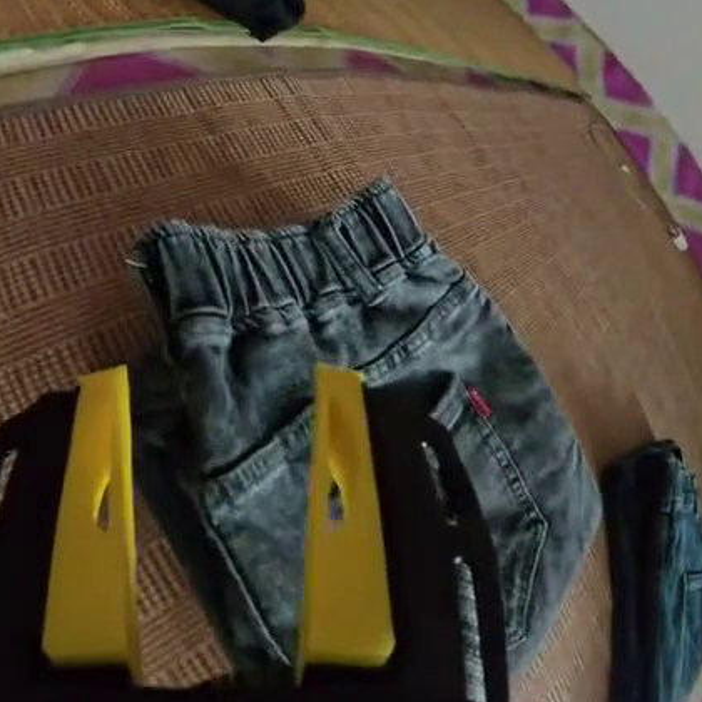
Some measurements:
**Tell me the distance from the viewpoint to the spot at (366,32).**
Approx. 74.0cm

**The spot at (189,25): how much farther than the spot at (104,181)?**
Approx. 13.7cm

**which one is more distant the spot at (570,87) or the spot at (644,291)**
The spot at (570,87)

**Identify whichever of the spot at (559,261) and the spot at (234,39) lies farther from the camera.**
The spot at (559,261)

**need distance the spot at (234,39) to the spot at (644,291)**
Approx. 100.7cm

